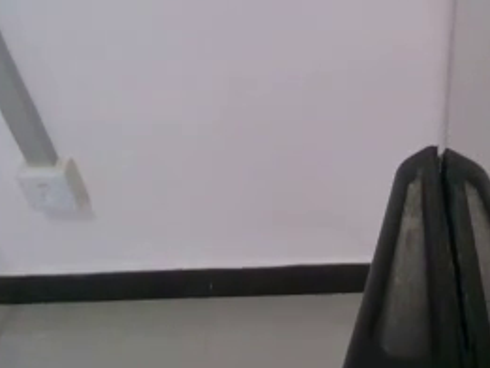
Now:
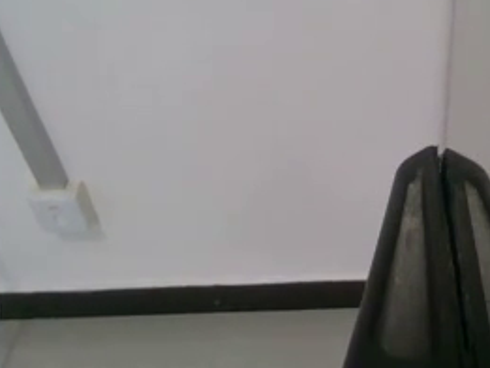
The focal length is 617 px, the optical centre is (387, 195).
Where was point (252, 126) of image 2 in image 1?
[247, 100]
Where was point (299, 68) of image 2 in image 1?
[296, 37]
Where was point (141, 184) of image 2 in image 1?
[133, 162]
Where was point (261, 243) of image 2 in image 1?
[257, 224]
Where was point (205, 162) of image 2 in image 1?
[199, 138]
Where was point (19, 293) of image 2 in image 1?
[8, 277]
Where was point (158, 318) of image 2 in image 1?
[151, 303]
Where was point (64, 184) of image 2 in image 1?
[53, 161]
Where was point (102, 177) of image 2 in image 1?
[92, 153]
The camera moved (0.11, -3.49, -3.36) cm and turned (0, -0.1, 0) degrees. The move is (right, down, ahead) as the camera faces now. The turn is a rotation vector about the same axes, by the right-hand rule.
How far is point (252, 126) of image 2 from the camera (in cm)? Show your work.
Same point in image 1: (247, 100)
Lens distortion: small
Corrected for the turn = (247, 100) rotated by (0, 0.1, 0) degrees = (248, 100)
Disparity in y = 100 - 126 = -26 px
Pixels from centre = 100 - 195 = -95 px
Depth = (focal length * move down - pixels from centre * move ahead) / disparity = (617 * (-3.49) - (-95) * (-3.36)) / (-26) = (-2153.33 - 319.2) / (-26) = -2472.53 / (-26) = 95.1 cm
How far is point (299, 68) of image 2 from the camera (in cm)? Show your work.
Same point in image 1: (296, 37)
Lens distortion: small
Corrected for the turn = (296, 37) rotated by (0, 0.1, 0) degrees = (297, 37)
Disparity in y = 37 - 68 = -31 px
Pixels from centre = 37 - 195 = -158 px
Depth = (focal length * move down - pixels from centre * move ahead) / disparity = (617 * (-3.49) - (-158) * (-3.36)) / (-31) = (-2153.33 - 530.88) / (-31) = -2684.21 / (-31) = 86.6 cm
